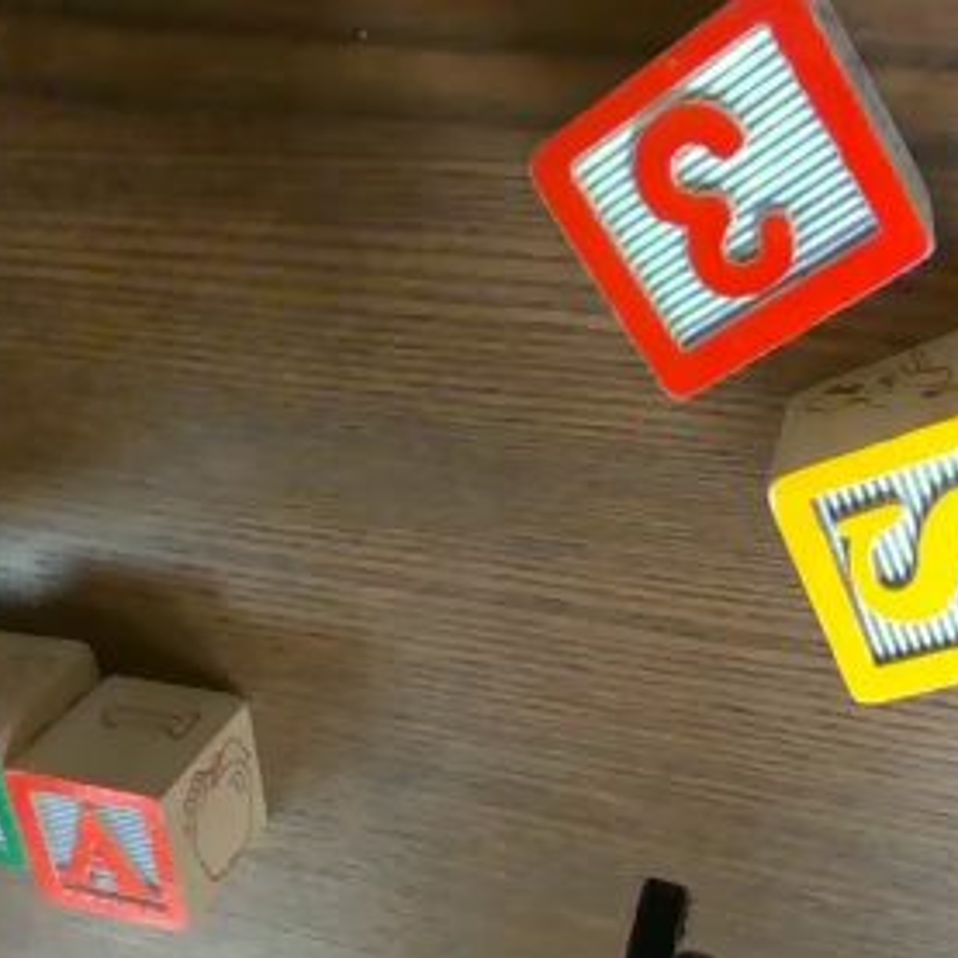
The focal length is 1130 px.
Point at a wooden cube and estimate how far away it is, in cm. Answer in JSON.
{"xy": [140, 800], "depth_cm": 18.1}
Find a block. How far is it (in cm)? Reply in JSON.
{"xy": [932, 499], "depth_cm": 11.8}
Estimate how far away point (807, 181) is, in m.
0.107
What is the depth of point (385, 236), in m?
0.154
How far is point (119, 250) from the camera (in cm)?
16.7
